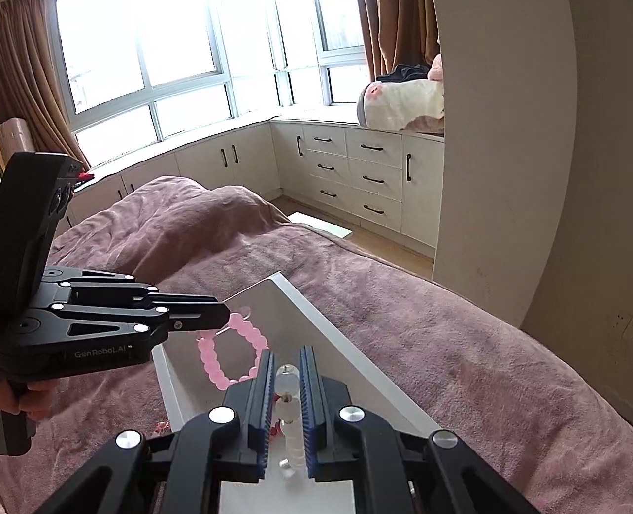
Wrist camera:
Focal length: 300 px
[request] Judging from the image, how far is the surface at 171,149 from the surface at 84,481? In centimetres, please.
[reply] 192.3
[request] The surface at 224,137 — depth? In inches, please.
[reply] 71.7
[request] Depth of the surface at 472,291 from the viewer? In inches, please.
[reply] 37.4
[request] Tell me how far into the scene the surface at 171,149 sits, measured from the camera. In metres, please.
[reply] 1.617
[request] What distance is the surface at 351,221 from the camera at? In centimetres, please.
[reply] 184.4
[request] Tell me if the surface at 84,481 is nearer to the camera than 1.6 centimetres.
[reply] no
